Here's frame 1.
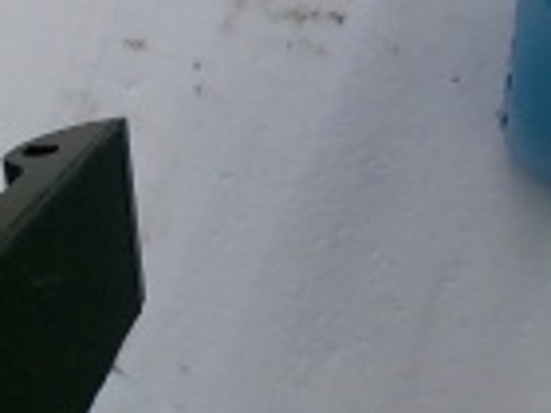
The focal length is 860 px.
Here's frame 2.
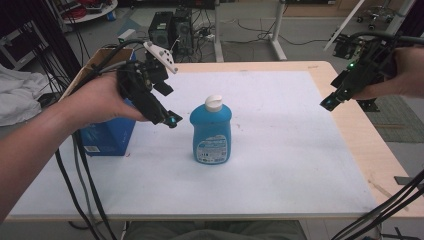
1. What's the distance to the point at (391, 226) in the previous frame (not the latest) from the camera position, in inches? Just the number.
10.3
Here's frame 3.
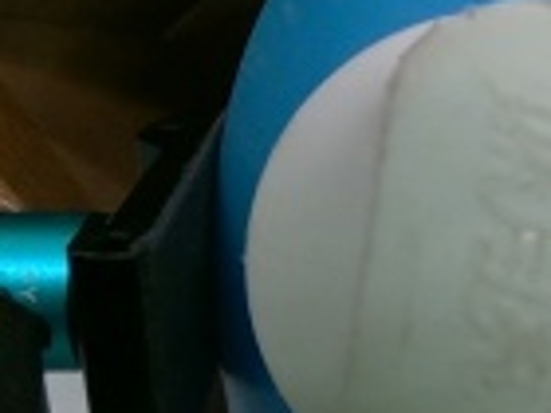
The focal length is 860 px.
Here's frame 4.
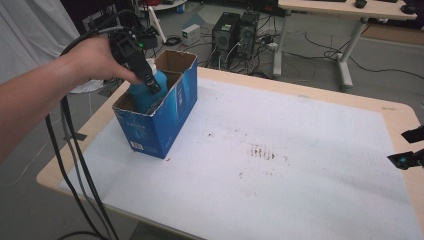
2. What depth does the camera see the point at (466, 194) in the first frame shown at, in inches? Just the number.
10.1
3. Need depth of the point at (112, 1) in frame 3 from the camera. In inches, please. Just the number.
7.9
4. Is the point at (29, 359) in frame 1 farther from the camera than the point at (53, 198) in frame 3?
Nope
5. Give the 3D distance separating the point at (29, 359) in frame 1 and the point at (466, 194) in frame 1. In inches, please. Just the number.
7.6
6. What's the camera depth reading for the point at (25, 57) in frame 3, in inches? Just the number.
6.3
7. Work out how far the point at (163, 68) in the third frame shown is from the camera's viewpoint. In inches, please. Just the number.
9.8
